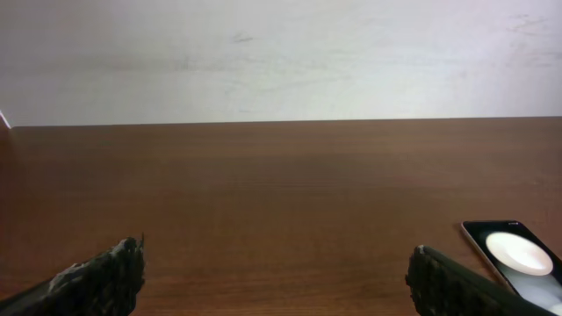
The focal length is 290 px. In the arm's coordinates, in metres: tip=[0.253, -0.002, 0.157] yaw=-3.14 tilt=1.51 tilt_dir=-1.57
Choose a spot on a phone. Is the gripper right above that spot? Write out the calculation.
Phone: at (525, 264)
Spot straight below the gripper: below the image
Offset right in the image ≈ 0.248 m
Offset up in the image ≈ 0.134 m
Image right, in the arm's axes = (cos(yaw), sin(yaw)) = (cos(-3.14), sin(-3.14)) = (-1.000, -0.002)
Image up, in the arm's axes = (-sin(yaw), cos(yaw)) = (0.002, -1.000)
Move = offset right × image right + offset up × image up = 0.248 × (-1.000, -0.002) + 0.134 × (0.002, -1.000) = (-0.248, -0.134) m
Goal = tip + move = (0.253, -0.002) + (-0.248, -0.134) = (0.005, -0.136) m
Length of the move = √((-0.248)² + (-0.134)²) = 0.282 m
Lined up (within 0.02 m)? 0.282 ≥ 0.02, so no
